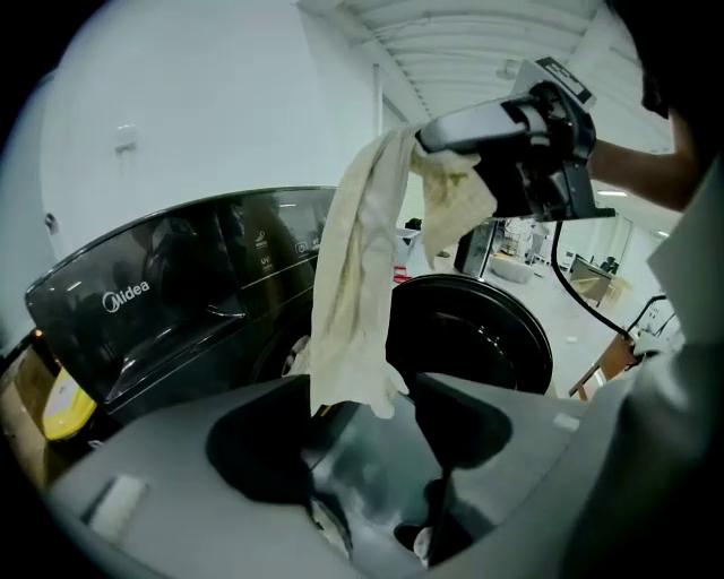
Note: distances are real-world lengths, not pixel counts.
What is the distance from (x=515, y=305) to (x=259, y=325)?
0.377 meters

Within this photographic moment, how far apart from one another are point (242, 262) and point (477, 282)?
342 mm

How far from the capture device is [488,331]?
26.8 cm

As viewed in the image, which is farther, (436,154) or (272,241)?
(272,241)

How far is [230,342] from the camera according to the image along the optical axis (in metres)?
0.153

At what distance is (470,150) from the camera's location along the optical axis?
0.265 ft

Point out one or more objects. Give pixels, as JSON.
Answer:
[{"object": "cloth", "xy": [352, 282]}]

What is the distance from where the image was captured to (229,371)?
6.31 inches

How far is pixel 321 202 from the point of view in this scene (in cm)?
21.4

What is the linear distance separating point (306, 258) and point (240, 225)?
0.092 m

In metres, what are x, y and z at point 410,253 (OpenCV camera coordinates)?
(0.418, -0.373, 1.551)

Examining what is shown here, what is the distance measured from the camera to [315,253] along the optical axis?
0.227m

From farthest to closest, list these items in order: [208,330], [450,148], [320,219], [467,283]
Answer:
[467,283] > [320,219] > [208,330] > [450,148]

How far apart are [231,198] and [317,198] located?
0.111 meters

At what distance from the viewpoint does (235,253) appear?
138 millimetres

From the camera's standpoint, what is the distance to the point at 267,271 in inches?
6.76

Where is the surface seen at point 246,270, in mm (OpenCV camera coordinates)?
(-120, -23, 150)

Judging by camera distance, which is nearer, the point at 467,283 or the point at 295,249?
the point at 295,249
